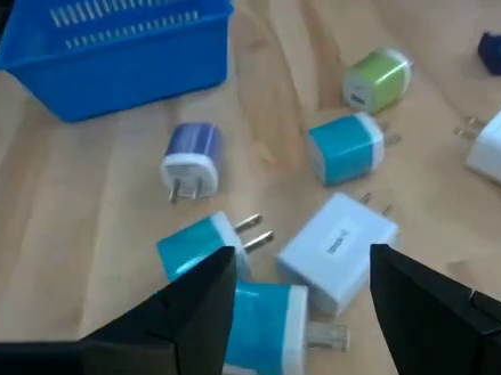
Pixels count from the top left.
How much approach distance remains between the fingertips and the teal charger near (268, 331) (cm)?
Still 1.8 cm.
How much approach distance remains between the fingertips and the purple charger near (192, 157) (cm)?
Still 9.8 cm.
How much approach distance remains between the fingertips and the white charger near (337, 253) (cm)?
Still 4.8 cm.
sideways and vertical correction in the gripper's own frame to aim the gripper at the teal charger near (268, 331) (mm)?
It's 13 mm left and 38 mm down in the gripper's frame.
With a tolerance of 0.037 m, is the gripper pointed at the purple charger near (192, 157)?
nope
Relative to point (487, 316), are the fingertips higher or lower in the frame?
The fingertips are higher in the frame.
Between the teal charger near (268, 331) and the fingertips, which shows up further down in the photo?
In the photo, the teal charger near (268, 331) appears further down.
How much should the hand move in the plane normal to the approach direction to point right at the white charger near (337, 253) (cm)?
It's 1.6 cm right and 2.2 cm down.
